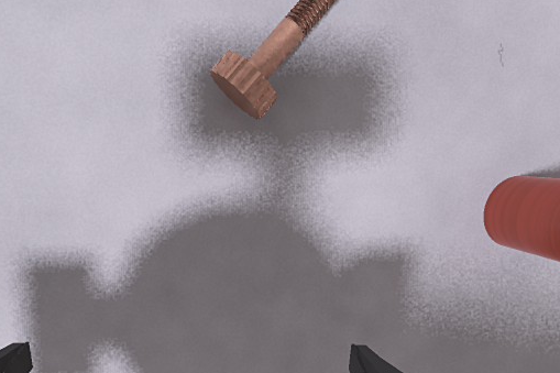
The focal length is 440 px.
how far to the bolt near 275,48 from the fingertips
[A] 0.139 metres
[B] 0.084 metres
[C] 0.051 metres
[B]
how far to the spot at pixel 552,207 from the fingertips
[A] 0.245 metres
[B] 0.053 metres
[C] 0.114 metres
[C]
